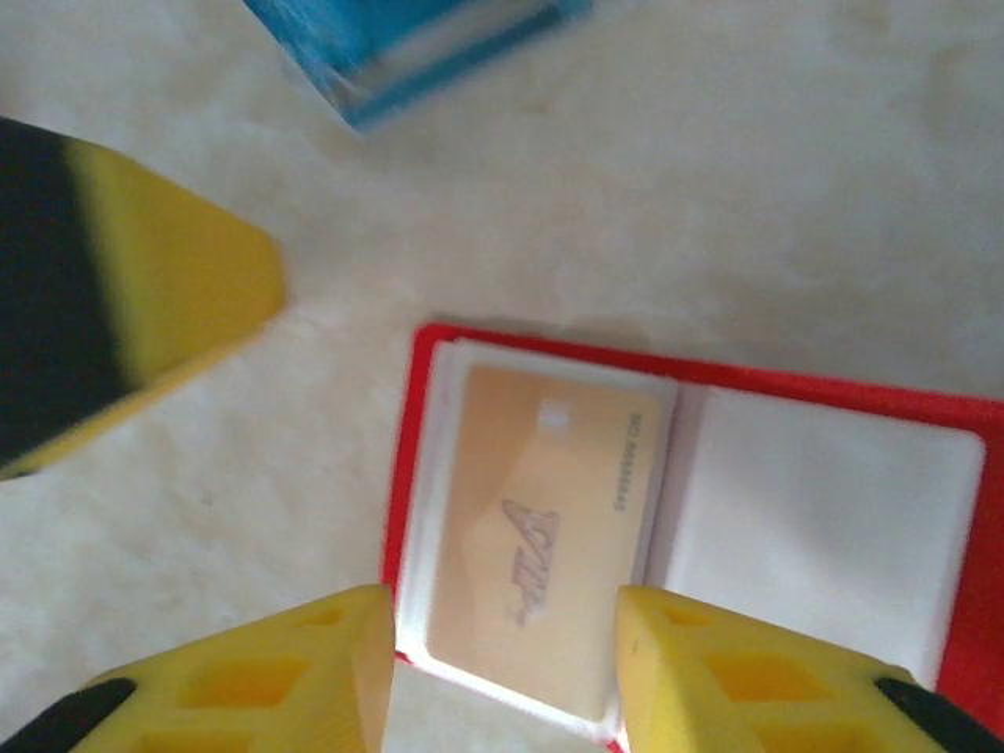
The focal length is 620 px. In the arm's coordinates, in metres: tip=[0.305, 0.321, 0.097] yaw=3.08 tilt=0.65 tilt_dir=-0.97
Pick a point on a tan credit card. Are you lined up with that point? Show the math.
Tan credit card: at (542, 534)
Spot straight below the gripper: (625, 531)
Gap right in the image ≈ -0.024 m
Gap up in the image ≈ -0.002 m
Image right, in the arm's axes = (cos(yaw), sin(yaw)) = (cos(3.08), sin(3.08)) = (-0.998, 0.062)
Image up, in the arm's axes = (-sin(yaw), cos(yaw)) = (-0.062, -0.998)
Move = gap right · image right + gap up · image up = -0.024 · (-0.998, 0.062) + (-0.002) · (-0.062, -0.998) = (0.024, 0.001) m
New position = tip + move = (0.305, 0.321) + (0.024, 0.001) = (0.329, 0.322) m
Distance to move = √(0.024² + 0.001²) = 0.024 m
Lined up (within 0.02 m)? 0.024 ≥ 0.02, so no
